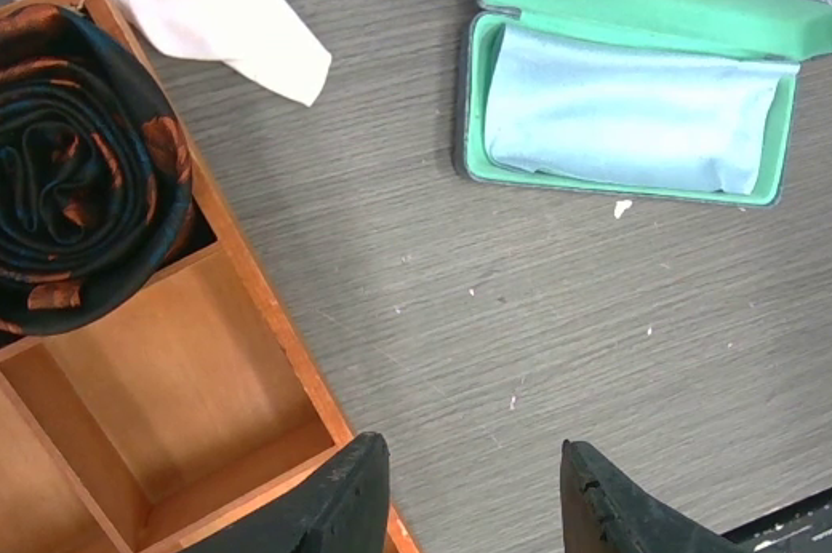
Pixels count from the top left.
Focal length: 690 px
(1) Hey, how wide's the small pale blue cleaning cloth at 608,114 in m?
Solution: 0.057 metres
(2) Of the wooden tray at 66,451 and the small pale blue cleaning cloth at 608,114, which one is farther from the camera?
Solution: the small pale blue cleaning cloth
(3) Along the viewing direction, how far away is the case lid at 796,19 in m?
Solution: 0.271 metres
